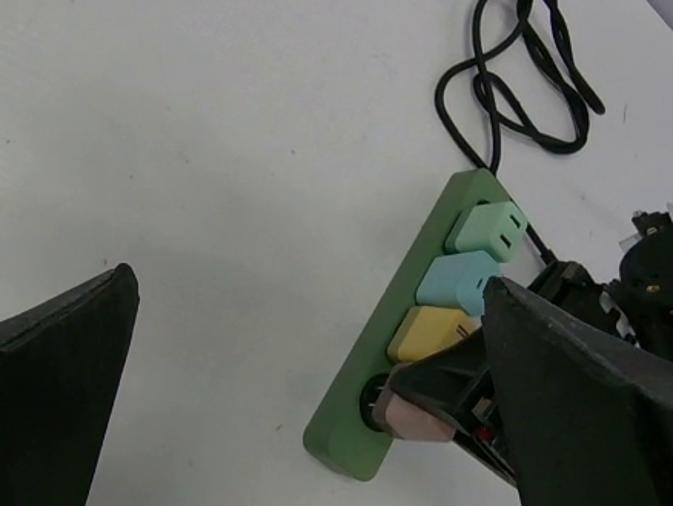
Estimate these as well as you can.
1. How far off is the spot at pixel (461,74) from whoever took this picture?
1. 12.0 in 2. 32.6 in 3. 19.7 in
3
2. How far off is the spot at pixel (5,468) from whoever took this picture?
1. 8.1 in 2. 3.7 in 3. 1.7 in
2
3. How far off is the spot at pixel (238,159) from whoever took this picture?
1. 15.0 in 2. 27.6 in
1
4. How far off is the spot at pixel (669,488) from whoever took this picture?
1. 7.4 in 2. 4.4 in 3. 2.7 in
3
